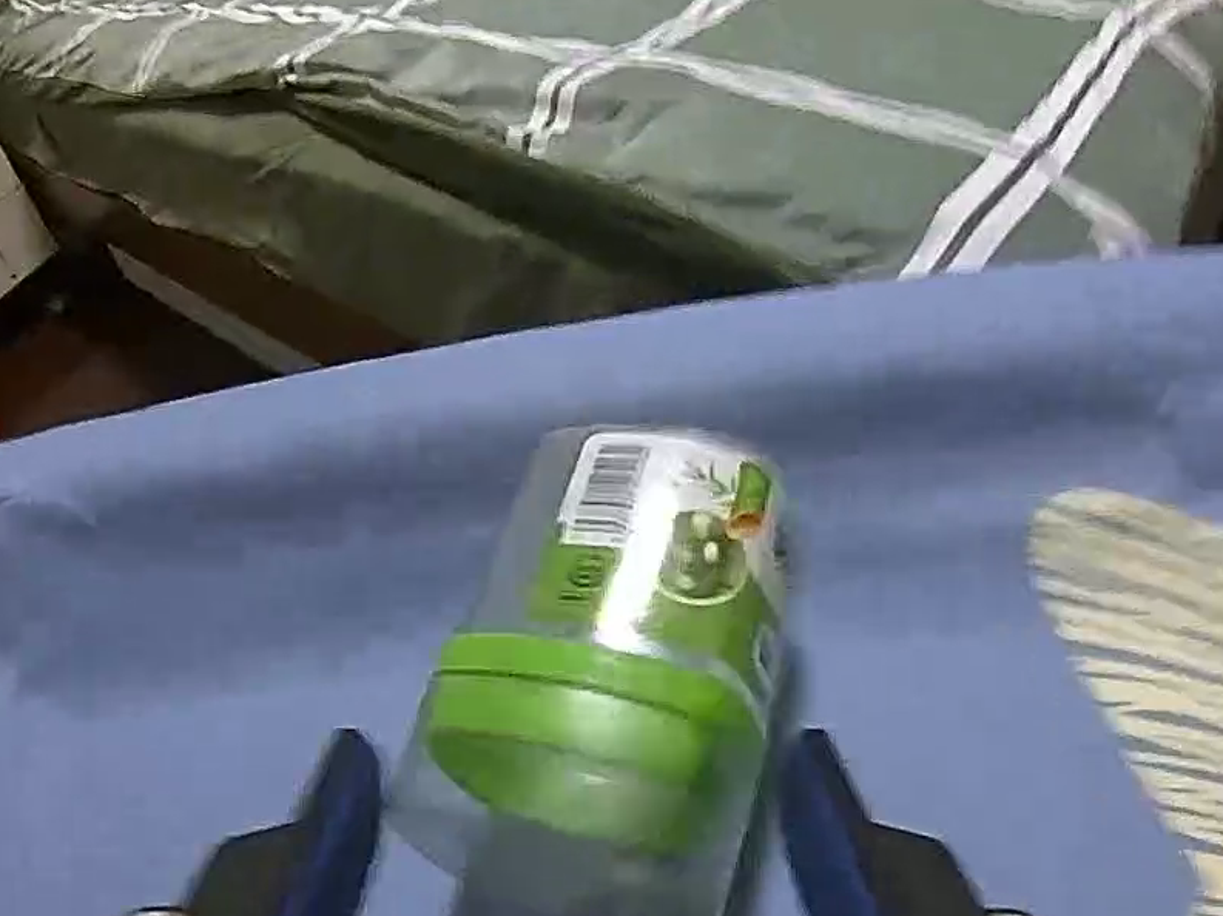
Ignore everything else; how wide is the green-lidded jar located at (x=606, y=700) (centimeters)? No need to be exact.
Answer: 4cm
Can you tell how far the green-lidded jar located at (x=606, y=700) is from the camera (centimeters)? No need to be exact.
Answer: 12cm
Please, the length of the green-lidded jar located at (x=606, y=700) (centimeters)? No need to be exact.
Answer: 7cm
